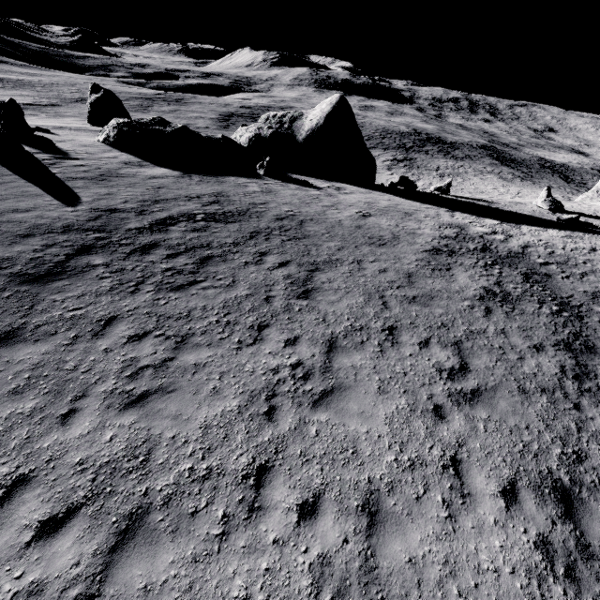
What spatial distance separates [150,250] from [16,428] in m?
6.86

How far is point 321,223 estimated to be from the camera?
15273 mm

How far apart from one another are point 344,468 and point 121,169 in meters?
18.7

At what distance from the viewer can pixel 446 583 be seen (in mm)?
4805

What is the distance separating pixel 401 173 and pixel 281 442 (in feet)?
174

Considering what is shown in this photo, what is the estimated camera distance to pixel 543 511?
587 centimetres

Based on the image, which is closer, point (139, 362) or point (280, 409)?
point (280, 409)

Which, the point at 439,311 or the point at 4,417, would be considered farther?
the point at 439,311

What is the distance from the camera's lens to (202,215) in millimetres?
14023

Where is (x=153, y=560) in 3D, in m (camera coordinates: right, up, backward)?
(-2.24, -3.96, -4.57)

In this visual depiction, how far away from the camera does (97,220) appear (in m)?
12.2

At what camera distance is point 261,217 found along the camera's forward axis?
14812 mm

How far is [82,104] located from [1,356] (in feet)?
208

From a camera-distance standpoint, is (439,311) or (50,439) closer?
(50,439)

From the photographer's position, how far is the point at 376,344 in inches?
353

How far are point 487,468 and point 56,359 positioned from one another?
10.0m

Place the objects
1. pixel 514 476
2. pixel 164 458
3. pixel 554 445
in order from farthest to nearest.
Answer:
pixel 554 445, pixel 514 476, pixel 164 458

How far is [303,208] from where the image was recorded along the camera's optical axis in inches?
653

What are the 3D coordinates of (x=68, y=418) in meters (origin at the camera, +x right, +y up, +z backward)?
(-4.68, -2.40, -6.07)

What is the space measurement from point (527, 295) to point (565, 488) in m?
8.39

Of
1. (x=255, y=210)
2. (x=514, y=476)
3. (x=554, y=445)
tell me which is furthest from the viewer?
(x=255, y=210)

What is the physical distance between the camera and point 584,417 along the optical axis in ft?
25.7

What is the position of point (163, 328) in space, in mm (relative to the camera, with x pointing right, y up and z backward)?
(-3776, -792, -8305)
